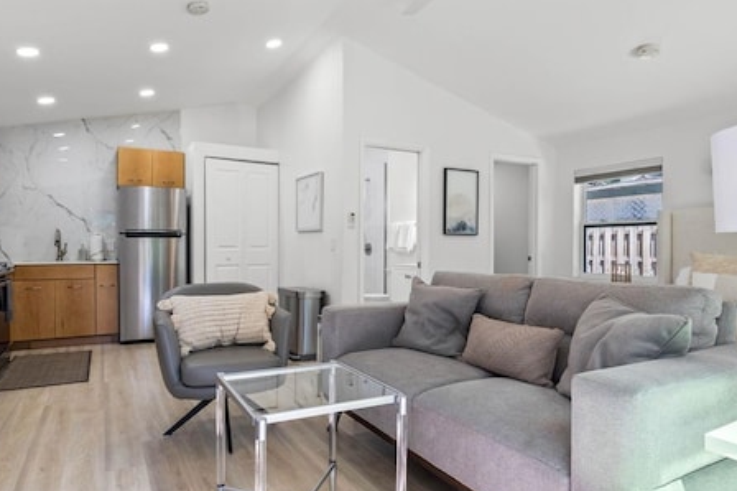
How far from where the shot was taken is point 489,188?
495 cm

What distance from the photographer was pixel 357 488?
80.2 inches

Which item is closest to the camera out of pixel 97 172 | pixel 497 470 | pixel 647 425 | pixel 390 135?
pixel 647 425

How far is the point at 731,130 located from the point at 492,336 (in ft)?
4.11

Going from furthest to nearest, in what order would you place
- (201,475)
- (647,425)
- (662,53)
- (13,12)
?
(662,53) > (13,12) > (201,475) > (647,425)

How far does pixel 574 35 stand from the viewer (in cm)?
363

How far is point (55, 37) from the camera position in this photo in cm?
292

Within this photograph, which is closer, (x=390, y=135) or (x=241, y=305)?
(x=241, y=305)

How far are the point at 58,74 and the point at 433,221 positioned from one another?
3.47m

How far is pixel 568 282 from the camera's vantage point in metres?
2.32

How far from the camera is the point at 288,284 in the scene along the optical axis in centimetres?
497

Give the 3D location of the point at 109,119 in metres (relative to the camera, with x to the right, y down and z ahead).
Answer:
(-3.05, -1.48, 5.23)

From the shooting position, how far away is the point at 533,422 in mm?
1616

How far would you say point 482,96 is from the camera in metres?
4.69

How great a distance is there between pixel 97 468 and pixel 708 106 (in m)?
5.03

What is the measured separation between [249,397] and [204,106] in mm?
4725

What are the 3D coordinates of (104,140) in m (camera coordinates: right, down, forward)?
(-3.09, -1.22, 5.19)

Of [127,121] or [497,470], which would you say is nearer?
[497,470]

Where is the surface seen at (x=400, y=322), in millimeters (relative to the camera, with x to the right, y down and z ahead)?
(173, 453, 2800)

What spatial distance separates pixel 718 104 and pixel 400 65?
2.57 meters

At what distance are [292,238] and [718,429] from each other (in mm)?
4009

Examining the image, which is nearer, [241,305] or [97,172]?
[241,305]

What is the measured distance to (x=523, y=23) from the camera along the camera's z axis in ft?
11.8
